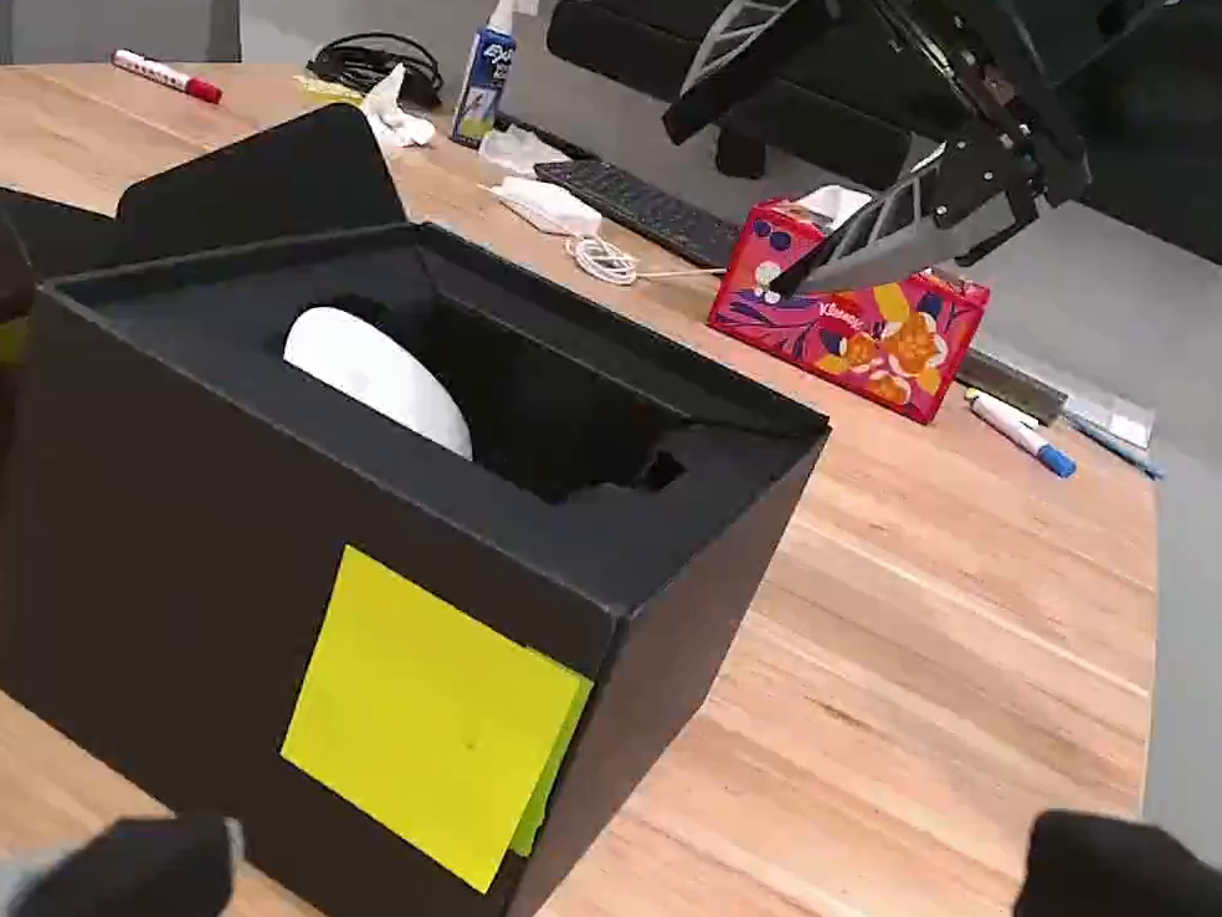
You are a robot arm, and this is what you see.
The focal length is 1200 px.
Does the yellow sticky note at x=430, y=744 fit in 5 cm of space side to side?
no
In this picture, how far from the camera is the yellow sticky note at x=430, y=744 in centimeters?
35.5 cm
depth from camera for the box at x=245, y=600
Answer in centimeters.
36.5 cm
